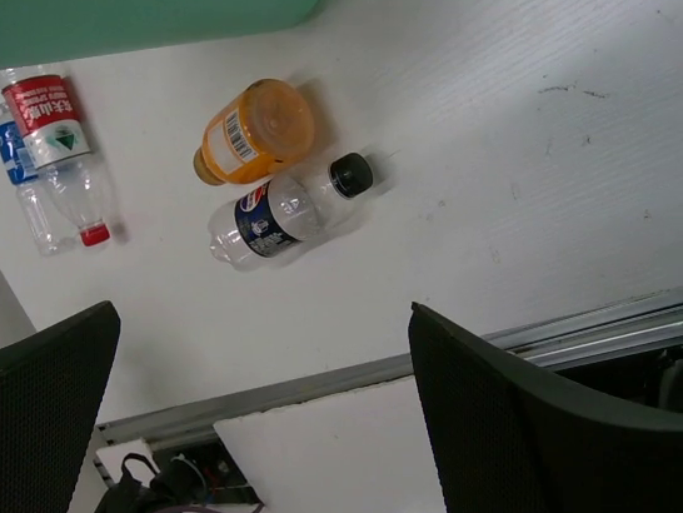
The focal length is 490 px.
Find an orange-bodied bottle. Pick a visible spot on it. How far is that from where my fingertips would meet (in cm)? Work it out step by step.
Where the fingertips would meet: at (262, 308), depth ≈ 14.9 cm
Orange-bodied bottle: at (262, 133), depth ≈ 34.5 cm
Forward = object depth - fingertip depth = 34.5 - 14.9 = 19.6 cm
Right of the fingertips ≈ -0.8 cm
Down from the fingertips ≈ -10.1 cm
Distance = √(forward² + right² + down²) = √(19.6² + (-0.8)² + (-10.1)²) = 22.1 cm
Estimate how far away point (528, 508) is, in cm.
7.6
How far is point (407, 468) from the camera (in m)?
0.471
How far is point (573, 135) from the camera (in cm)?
29.3
